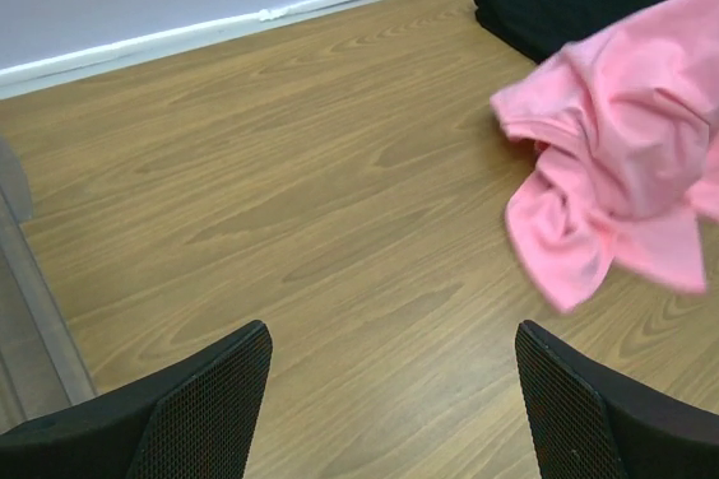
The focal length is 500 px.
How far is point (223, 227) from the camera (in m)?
0.428
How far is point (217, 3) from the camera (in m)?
0.563
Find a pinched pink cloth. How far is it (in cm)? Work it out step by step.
Position in the image: (635, 115)
Edges: (639, 12), (678, 290)
Size in the image = √((678 − 639)² + (290 − 12)²) = 281 px
Physical size ≈ 25.8 cm
Distance from the camera = focal length × physical size / size in the image = 500 × 25.8 / 281 = 45.9 cm
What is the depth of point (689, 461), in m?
0.056
